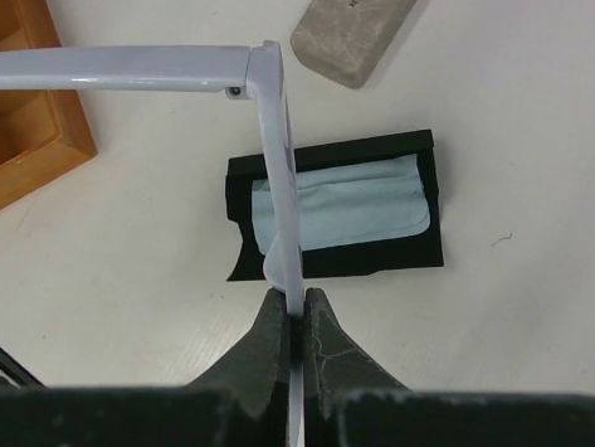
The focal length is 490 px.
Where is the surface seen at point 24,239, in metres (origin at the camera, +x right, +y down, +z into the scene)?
(-0.257, 0.016, 0.463)

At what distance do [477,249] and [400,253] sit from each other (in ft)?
0.192

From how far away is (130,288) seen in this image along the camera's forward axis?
0.427 meters

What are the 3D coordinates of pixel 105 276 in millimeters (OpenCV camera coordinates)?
(-171, 47, 435)

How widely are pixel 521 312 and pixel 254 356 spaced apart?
0.309 m

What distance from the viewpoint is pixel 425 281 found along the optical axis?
0.367 meters

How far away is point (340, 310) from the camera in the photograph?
379 mm

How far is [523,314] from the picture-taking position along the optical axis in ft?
1.133

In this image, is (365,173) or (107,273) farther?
(107,273)

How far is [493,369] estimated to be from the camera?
0.343 m

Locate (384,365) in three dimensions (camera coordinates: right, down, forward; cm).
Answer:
(6.5, 10.7, 36.3)

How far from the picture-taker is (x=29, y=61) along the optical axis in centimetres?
10.3

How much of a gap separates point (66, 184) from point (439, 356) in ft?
1.197

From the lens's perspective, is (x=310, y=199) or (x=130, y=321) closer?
(x=310, y=199)

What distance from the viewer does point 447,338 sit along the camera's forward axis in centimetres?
35.5

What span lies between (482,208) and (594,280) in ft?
0.299

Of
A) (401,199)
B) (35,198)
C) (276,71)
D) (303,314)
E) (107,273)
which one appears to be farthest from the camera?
(35,198)

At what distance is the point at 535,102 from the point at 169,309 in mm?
335

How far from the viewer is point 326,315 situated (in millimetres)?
117

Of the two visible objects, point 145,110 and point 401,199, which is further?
point 145,110

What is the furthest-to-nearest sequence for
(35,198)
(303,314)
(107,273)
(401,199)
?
(35,198)
(107,273)
(401,199)
(303,314)

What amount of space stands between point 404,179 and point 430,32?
128mm

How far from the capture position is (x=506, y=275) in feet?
1.160
